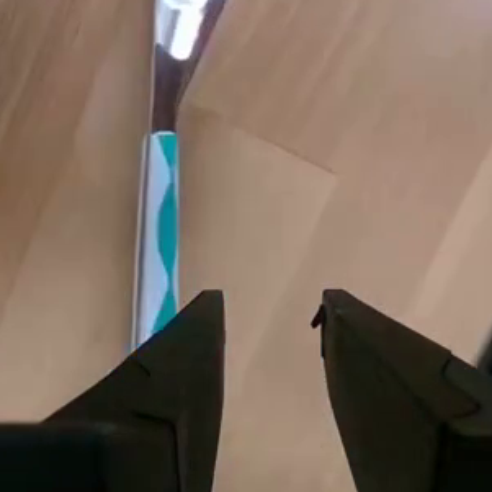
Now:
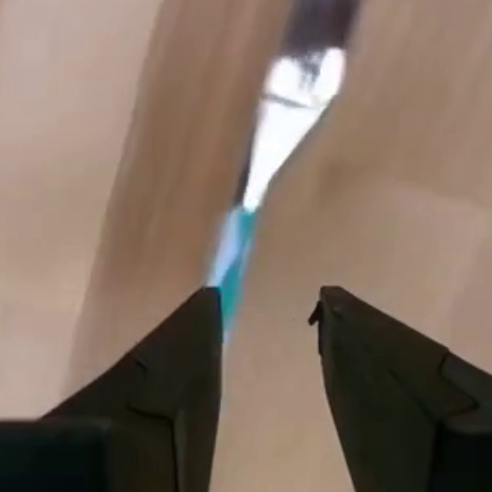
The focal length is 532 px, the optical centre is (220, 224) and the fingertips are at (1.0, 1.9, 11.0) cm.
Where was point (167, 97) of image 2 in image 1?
[21, 2]
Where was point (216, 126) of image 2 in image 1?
[74, 49]
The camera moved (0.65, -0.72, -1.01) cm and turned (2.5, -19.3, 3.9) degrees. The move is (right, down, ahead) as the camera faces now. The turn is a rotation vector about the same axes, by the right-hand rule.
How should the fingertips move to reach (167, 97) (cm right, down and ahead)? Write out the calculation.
Match in image 1: (21, 2)
Lens distortion: small
Without the rotation = (21, 2) rotated by (-2.5, 19.3, -3.9) degrees = (198, 50)
Parallax in y = 50 - 97 = -47 px
Pixels from centre = 50 - 224 = -174 px
Depth = (focal length · move down - pixels from centre · move ahead) / parallax = (532 · (-0.72) - (-174) · (-1.01)) / (-47) = (-383.04 - 175.74) / (-47) = -558.78 / (-47) = 11.9 cm
Right of the camera = (x - centre x) · depth / focal length = (167 - 220) · 11.9 / 532 = -1.2 cm
Down from the camera = (y - centre y) · depth / focal length = (97 - 224) · 11.9 / 532 = -2.8 cm
Offset = (right, down, depth) - fingertips = (-1.2, -2.8, 11.9) - (1.0, 1.9, 11.0) = (-2.2, -4.7, 0.9) cm
If I closed now, would that point be between the fingertips? no
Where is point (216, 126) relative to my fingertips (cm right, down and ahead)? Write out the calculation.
Match in image 1: (74, 49)
Lens distortion: small
Without the rotation = (74, 49) rotated by (-2.5, 19.3, -3.9) degrees = (247, 84)
Parallax in y = 84 - 126 = -42 px
Pixels from centre = 84 - 224 = -140 px
Depth = (focal length · move down - pixels from centre · move ahead) / parallax = (532 · (-0.72) - (-140) · (-1.01)) / (-42) = (-383.04 - 141.4) / (-42) = -524.44 / (-42) = 12.5 cm
Right of the camera = (x - centre x) · depth / focal length = (216 - 220) · 12.5 / 532 = -0.1 cm
Down from the camera = (y - centre y) · depth / focal length = (126 - 224) · 12.5 / 532 = -2.3 cm
Offset = (right, down, depth) - fingertips = (-0.1, -2.3, 12.5) - (1.0, 1.9, 11.0) = (-1.1, -4.2, 1.5) cm
If I closed now, would that point be between the fingertips? no
